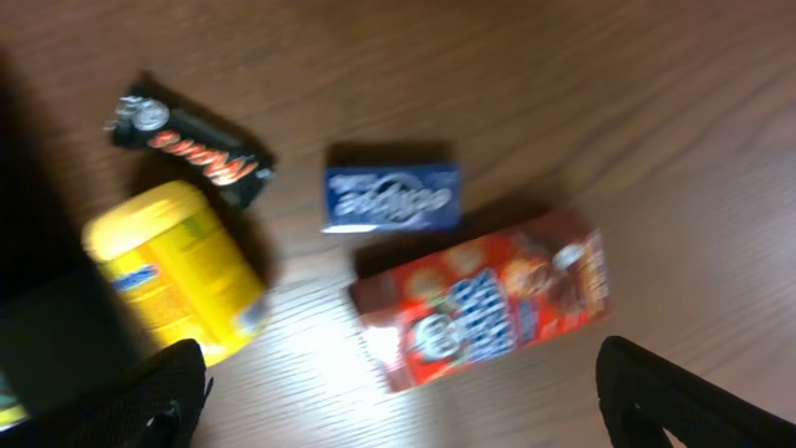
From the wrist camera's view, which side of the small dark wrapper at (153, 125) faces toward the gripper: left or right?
right
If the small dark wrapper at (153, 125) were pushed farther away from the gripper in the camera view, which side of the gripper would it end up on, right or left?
left
